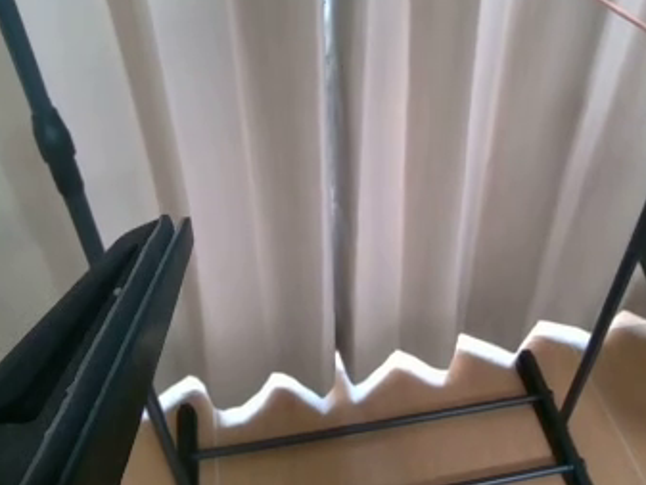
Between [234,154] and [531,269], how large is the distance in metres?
0.626

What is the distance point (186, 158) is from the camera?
896 millimetres

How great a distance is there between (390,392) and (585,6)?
86.4 cm

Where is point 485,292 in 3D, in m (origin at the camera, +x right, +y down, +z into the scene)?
(0.345, 0.105, 1.303)

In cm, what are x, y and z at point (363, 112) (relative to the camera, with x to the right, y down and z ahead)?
(5.8, -18.1, 87.9)

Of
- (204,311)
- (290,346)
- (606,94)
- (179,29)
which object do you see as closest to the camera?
(179,29)

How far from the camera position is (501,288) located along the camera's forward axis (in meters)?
1.276

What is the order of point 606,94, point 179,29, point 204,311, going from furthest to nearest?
point 204,311 > point 606,94 > point 179,29

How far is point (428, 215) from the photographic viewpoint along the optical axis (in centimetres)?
108.5

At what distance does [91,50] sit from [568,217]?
2.709 ft

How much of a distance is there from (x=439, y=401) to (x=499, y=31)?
31.21 inches

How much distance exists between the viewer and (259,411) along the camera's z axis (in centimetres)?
135.5

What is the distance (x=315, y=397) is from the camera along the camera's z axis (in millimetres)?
1371

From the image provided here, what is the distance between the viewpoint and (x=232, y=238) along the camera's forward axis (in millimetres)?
1054

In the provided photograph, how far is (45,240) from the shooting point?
3.369ft

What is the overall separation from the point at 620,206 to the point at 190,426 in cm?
96.4

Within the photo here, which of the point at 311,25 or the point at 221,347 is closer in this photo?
the point at 311,25

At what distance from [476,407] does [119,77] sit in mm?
951

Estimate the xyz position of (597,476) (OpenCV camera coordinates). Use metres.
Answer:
(0.547, 0.467, 1.198)

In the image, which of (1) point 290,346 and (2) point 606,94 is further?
(1) point 290,346

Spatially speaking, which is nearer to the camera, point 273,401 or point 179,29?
point 179,29

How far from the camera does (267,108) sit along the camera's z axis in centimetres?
90.7

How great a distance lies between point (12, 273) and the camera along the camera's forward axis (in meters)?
1.047
